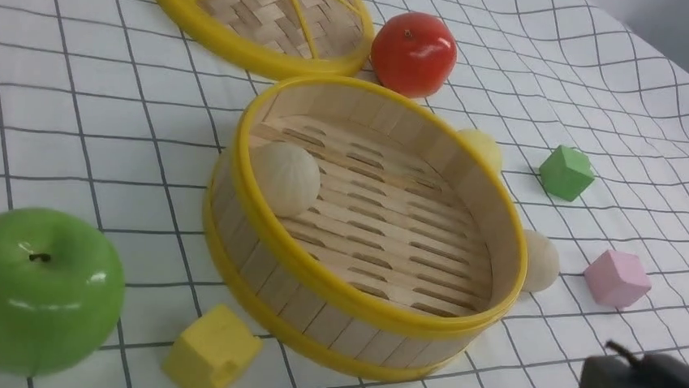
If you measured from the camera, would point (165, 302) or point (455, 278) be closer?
point (165, 302)

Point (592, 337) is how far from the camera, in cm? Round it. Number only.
61

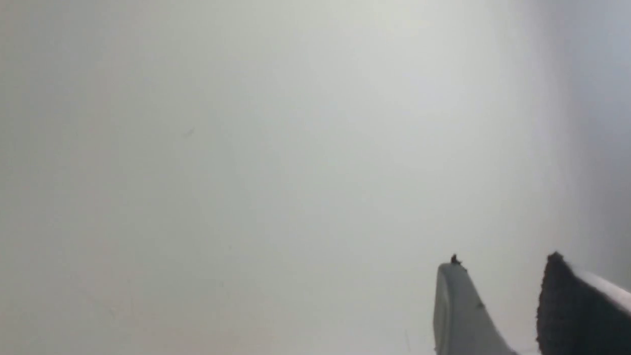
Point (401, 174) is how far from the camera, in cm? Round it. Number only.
57

